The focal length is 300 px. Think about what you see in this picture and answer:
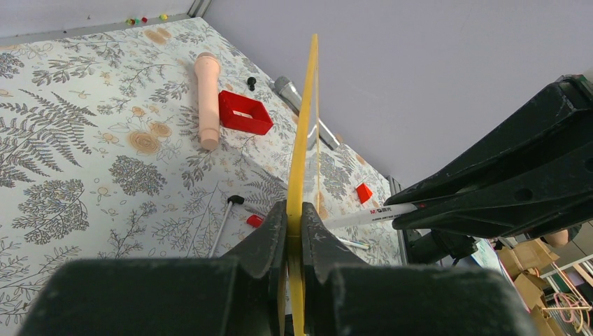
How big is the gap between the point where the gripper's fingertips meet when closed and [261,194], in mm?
338

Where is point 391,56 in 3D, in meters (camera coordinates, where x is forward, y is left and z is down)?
(0.775, -0.242, -0.297)

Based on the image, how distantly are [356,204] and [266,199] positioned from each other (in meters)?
0.272

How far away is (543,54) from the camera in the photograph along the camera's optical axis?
2.363 ft

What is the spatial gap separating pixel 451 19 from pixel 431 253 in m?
0.549

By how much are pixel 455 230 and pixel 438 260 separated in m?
0.501

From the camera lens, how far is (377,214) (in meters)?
0.206

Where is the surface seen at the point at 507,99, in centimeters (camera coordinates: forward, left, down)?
(78.5, -55.2, -18.8)

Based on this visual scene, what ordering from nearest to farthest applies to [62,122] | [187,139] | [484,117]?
[62,122] → [187,139] → [484,117]

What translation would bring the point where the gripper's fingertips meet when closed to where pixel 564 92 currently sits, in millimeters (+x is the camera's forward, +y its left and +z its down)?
(8, -143, -60)

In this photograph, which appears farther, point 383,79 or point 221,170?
point 383,79

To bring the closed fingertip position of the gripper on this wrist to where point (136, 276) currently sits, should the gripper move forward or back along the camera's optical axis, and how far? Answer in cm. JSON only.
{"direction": "back", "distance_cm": 11.6}

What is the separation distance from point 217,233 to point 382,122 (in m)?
0.642

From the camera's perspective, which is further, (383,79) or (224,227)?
(383,79)

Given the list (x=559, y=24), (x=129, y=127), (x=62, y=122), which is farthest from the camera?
(x=559, y=24)

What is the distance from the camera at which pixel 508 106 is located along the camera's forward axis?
2.602 ft

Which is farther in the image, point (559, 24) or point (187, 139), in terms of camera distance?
point (559, 24)

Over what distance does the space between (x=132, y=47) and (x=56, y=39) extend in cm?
11.5

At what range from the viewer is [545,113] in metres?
0.164

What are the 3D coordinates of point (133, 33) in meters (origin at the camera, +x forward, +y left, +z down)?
(0.529, 0.293, -0.244)

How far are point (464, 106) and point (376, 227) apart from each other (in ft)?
1.419

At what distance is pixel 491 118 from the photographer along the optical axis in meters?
0.817

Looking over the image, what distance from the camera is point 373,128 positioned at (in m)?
0.884

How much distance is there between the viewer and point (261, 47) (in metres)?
0.814

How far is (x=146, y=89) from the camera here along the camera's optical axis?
45.8 cm

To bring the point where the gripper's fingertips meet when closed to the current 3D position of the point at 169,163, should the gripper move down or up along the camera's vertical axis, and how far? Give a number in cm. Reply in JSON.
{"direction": "up", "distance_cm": 2.9}

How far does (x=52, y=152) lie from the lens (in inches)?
11.90
